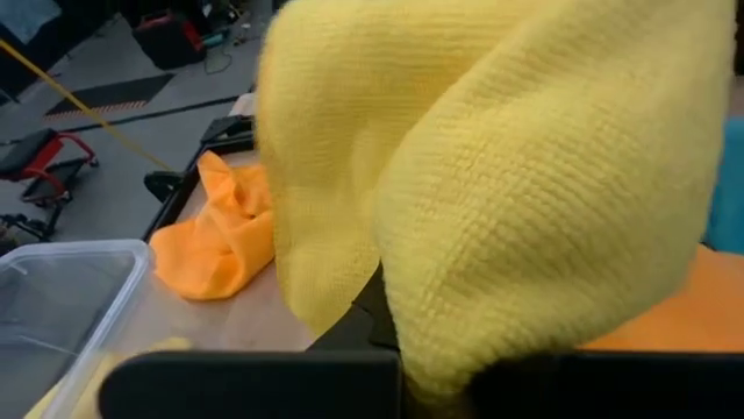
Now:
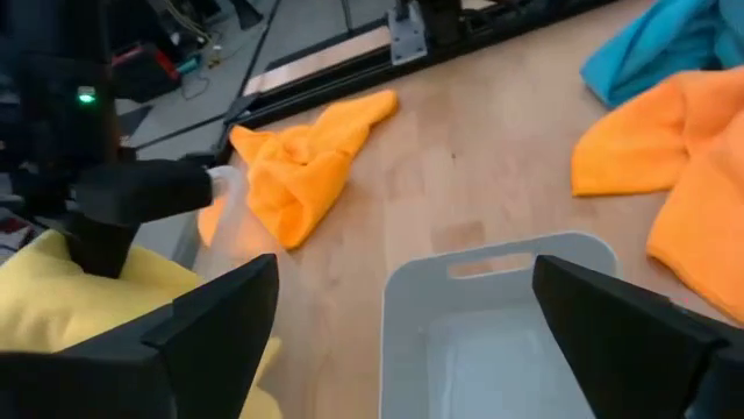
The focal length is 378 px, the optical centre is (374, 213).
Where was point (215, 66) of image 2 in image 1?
[240, 45]
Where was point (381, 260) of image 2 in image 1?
[297, 333]
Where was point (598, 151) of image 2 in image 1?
hidden
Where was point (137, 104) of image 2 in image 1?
[160, 70]
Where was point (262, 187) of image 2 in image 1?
[206, 231]
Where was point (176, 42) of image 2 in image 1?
[206, 14]
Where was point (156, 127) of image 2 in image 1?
[173, 97]
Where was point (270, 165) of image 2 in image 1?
[215, 213]
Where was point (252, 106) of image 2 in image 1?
[231, 130]
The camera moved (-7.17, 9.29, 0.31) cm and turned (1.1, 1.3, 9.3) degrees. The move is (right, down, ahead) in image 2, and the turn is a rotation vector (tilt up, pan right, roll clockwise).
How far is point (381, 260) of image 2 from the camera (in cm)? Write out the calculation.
Match in image 1: (297, 333)
Lens distortion: small
With the camera's turn undone = (297, 333) rotated by (-1.1, -1.3, -9.3) degrees = (309, 353)
Disparity in y = 353 - 260 = 93 px
Pixels from centre = 353 - 213 = 140 px
Depth = (focal length * move down - pixels from centre * move ahead) / disparity = (378 * 9.29 - 140 * 0.31) / 93 = (3511.62 - 43.4) / 93 = 3468.22 / 93 = 37.3 cm
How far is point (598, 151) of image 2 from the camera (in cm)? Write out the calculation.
Match in image 1: hidden, so can't triangulate
Depth ≈ 32.9 cm
